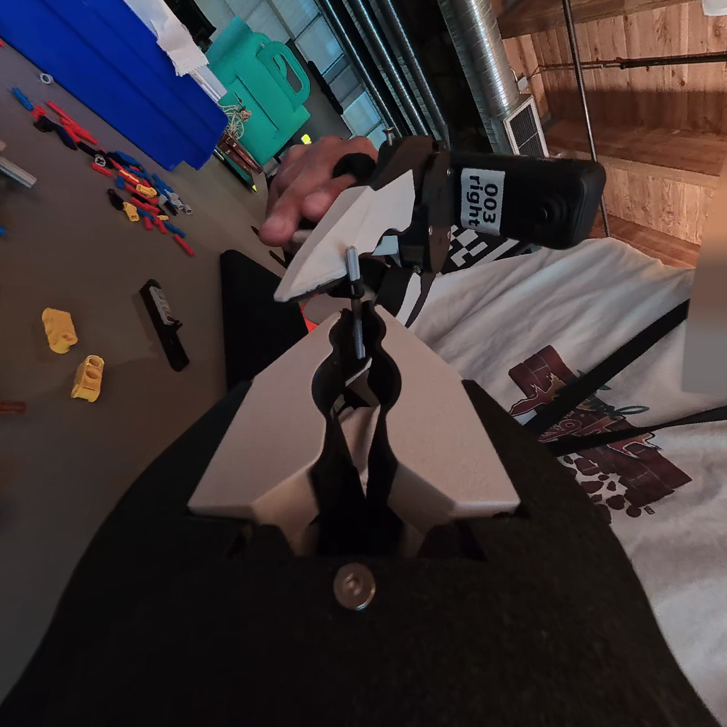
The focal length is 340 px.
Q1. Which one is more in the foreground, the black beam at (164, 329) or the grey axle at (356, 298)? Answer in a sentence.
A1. That's the grey axle.

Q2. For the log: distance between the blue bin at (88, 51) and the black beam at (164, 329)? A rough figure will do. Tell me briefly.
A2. approx 32cm

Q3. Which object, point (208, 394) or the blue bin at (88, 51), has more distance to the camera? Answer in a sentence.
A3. The blue bin at (88, 51) sits farther back.

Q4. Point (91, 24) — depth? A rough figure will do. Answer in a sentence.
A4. It's roughly 29cm from the lens.

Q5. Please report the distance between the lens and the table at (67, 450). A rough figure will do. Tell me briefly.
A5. About 13cm from the camera.

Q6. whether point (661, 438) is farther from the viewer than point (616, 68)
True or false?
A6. false

